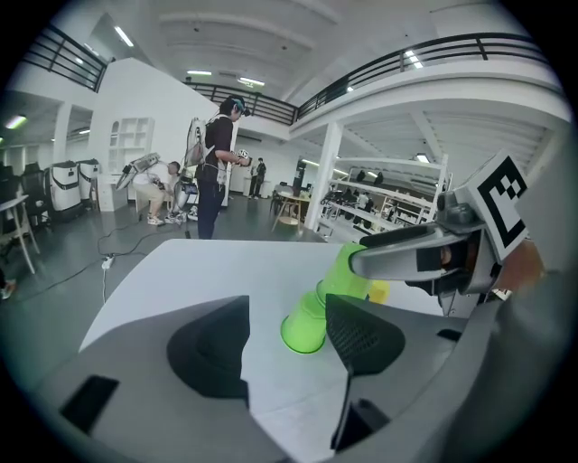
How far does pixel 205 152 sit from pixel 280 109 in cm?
474.3

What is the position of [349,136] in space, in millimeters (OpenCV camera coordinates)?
(1653, -2399, 3029)

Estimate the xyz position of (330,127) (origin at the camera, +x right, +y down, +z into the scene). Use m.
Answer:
(0.944, -2.111, 2.433)

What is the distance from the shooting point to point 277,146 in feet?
17.623

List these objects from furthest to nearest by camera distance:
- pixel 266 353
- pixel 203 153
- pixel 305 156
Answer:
pixel 305 156, pixel 203 153, pixel 266 353

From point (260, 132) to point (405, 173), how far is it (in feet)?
14.316

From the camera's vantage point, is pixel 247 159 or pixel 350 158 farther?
pixel 350 158

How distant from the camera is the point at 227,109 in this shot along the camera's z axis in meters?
1.006

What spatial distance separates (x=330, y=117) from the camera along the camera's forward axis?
2.433m

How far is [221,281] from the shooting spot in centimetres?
26.3

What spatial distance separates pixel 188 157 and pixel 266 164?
4.970m

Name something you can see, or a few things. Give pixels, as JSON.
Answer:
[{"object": "yellow cup", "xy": [380, 290]}]

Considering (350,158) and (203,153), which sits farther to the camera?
(350,158)

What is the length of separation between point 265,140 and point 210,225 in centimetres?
513.0

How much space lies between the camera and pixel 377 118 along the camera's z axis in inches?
79.49

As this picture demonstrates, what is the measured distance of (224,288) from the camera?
0.247 metres

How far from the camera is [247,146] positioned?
488.9 centimetres

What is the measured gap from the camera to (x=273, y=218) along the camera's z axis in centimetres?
335.7
